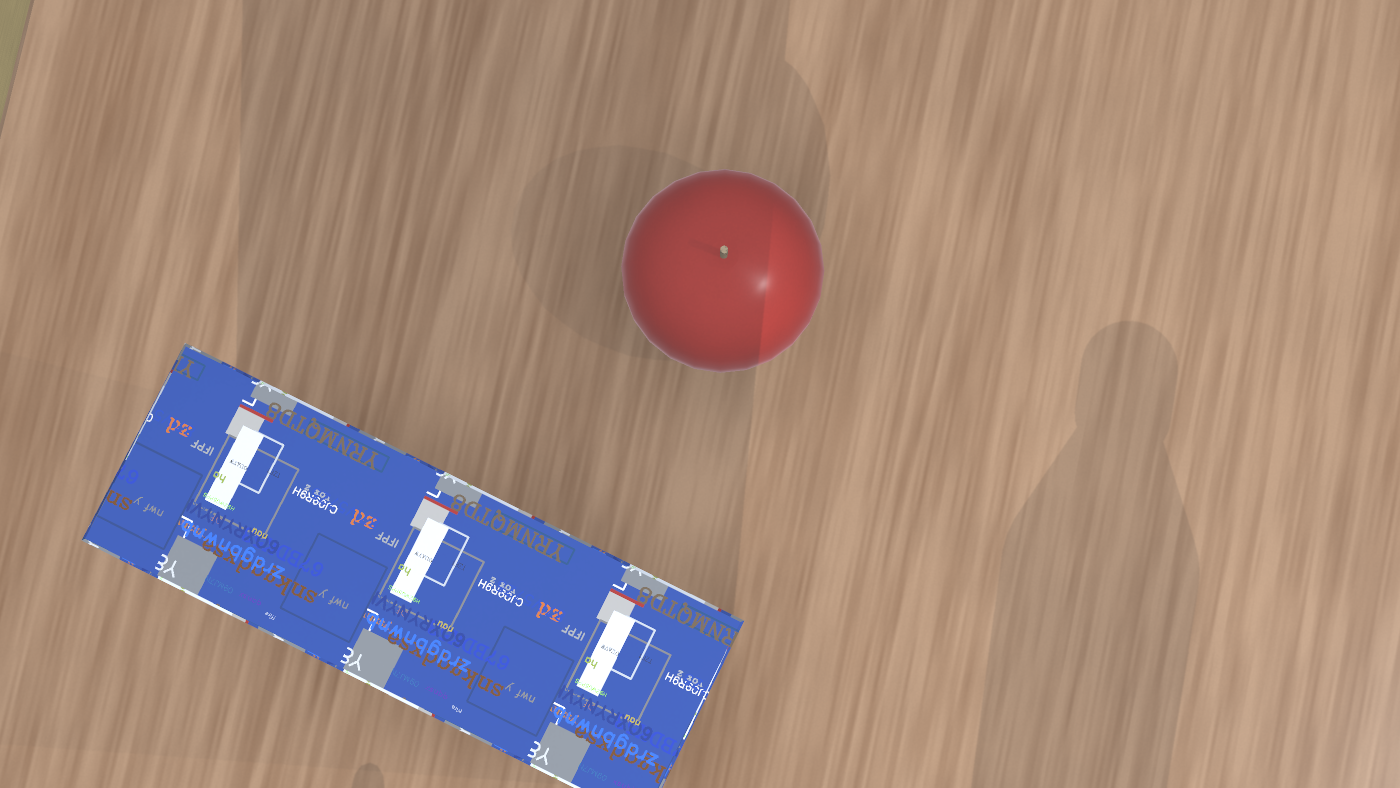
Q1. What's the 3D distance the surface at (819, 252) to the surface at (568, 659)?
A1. 238 millimeters

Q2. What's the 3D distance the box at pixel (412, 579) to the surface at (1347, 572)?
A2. 371 millimeters

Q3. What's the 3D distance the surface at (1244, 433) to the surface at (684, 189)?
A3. 215 millimeters

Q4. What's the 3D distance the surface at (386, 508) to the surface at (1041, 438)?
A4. 300 millimeters

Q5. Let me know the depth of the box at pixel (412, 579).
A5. 659 millimeters

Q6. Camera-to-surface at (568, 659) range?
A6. 657 millimeters

